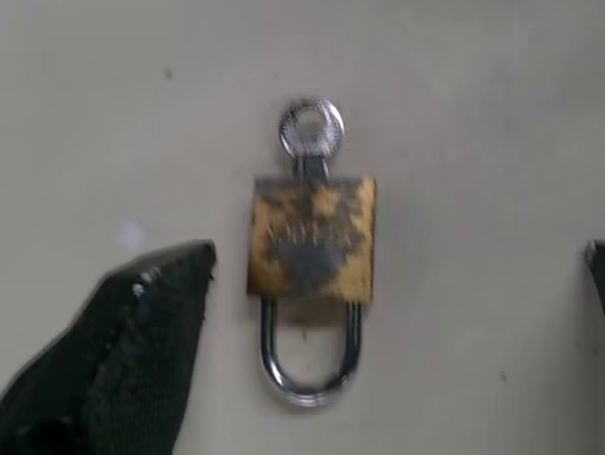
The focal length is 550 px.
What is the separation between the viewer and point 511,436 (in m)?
0.09

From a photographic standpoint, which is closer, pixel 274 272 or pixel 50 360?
pixel 50 360

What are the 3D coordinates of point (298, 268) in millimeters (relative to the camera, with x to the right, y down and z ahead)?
(-1, 7, 97)

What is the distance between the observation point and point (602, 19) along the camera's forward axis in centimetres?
9.8

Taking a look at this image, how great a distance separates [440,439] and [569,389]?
0.02 m

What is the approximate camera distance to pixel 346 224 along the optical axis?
3.83 inches

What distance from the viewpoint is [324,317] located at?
100mm

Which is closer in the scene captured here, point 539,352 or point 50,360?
point 50,360

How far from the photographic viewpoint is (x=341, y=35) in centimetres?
10.8

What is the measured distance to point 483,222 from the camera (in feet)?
0.32

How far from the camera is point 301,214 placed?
0.322 ft

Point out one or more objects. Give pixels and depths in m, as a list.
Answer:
- padlock (313, 241): 0.097 m

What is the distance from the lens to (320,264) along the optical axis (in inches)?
3.80

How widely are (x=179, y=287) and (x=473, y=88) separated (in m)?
0.07

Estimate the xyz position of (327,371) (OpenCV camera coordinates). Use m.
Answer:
(0.005, 0.026, 0.099)

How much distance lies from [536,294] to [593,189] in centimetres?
2.2

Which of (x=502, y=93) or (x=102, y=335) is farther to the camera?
(x=502, y=93)
